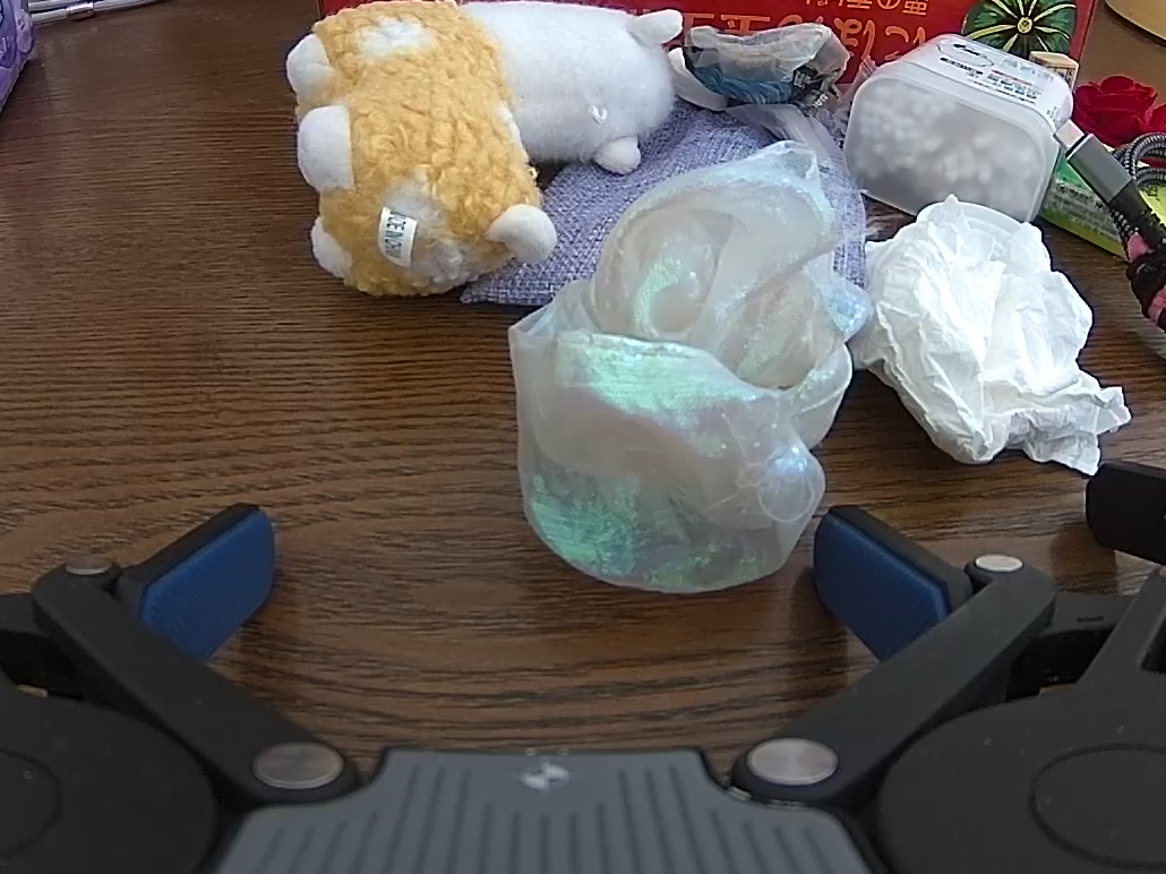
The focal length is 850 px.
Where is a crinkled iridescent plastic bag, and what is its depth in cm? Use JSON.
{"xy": [679, 382], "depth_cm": 12.3}
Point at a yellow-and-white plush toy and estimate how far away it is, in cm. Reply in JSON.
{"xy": [422, 101], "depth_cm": 19.2}
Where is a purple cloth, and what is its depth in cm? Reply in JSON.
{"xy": [585, 198], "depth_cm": 24.3}
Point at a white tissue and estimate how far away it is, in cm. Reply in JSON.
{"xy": [976, 331], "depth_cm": 16.8}
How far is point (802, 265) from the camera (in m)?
0.130
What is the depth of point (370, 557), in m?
0.154
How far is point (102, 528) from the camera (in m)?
0.156
